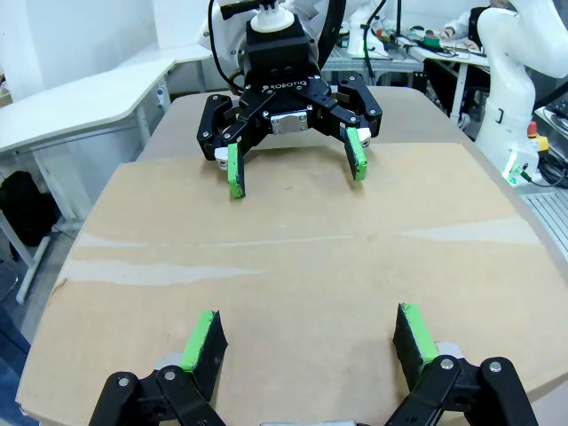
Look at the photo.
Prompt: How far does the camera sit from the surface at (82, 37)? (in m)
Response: The camera is 1.329 meters from the surface at (82, 37).

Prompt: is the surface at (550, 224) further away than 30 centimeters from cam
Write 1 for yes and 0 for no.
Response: 1

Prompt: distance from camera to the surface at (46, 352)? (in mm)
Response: About 131 millimeters from the camera.

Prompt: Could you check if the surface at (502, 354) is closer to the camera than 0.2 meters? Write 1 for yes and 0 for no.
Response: 1

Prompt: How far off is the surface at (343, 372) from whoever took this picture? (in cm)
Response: 13.1 centimeters from the camera.

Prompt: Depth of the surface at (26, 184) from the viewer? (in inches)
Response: Approximately 55.3 inches.

